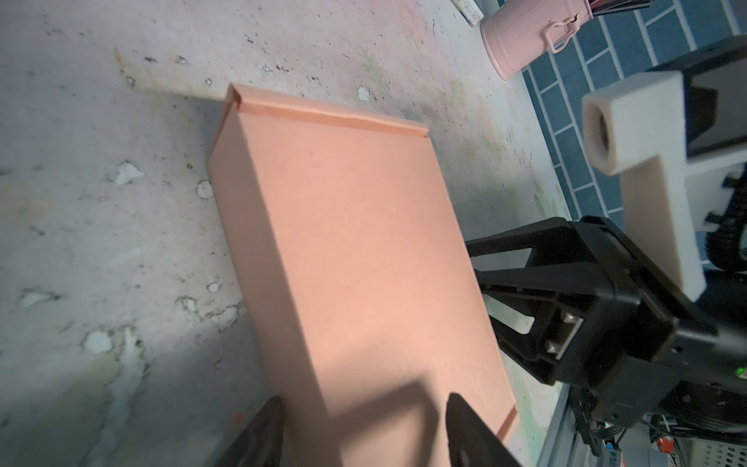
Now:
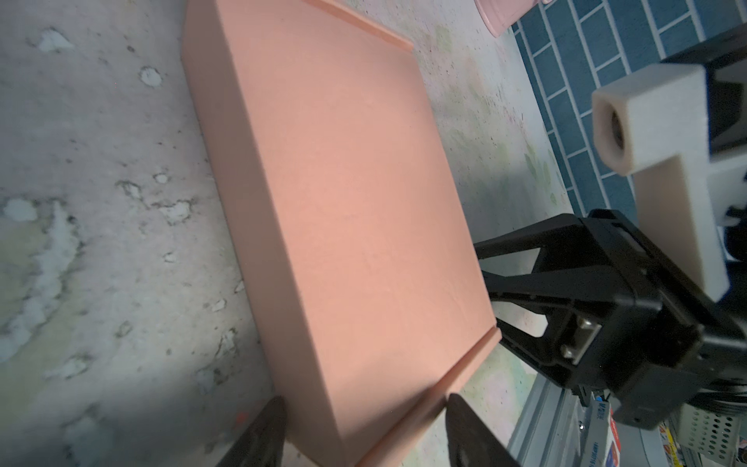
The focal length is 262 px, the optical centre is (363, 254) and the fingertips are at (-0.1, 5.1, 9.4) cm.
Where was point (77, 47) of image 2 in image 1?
[146, 174]
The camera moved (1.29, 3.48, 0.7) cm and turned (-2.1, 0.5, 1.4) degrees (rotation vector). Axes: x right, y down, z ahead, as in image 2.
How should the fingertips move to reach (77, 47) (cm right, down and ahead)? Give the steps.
Same point in image 1: (146, 174)
Lens distortion: small
With the camera's turn undone = (146, 174) rotated by (2.1, -0.5, -1.4) degrees = (137, 168)
Disparity in y = 168 − 47 = 121 px
Pixels from centre = 168 − 254 = -86 px
Depth = (focal length × move down − pixels from centre × move ahead) ÷ disparity = (262 × 3.48 − (-86) × 0.7) ÷ 121 = (911.76 − (-60.2)) ÷ 121 = 971.96 ÷ 121 = 8.0 cm
Right of the camera ≈ -8.7 cm
Down from the camera ≈ -6.0 cm
From the fingertips = (right, down, depth) − fingertips = (-8.7, -6.0, 8.0) − (-0.1, 5.1, 9.4) = (-8.6, -11.1, -1.4) cm
Between the fingers? no
